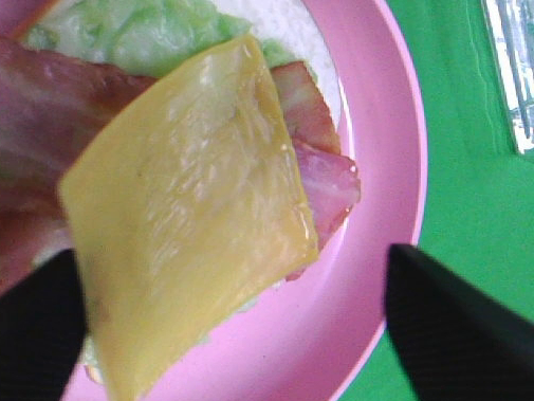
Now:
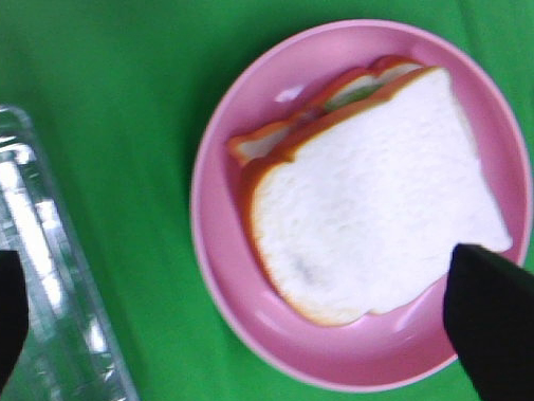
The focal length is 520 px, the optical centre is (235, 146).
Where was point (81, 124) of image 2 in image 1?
out of view
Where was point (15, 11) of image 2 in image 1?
out of view
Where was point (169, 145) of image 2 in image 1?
out of view
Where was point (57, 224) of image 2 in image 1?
out of view
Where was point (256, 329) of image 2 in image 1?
out of view
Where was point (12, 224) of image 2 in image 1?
out of view
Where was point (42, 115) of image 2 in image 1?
out of view
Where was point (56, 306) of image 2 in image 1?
out of view
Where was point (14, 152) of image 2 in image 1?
out of view
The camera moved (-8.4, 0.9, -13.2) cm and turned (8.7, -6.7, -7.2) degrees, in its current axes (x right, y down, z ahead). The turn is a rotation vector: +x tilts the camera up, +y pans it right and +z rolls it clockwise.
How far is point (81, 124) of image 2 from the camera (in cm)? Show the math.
In image 1: out of view, so can't triangulate
Depth by eye ≈ 27.1 cm
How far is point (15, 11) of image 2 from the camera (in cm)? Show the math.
In image 1: out of view, so can't triangulate
Depth by eye ≈ 25.6 cm
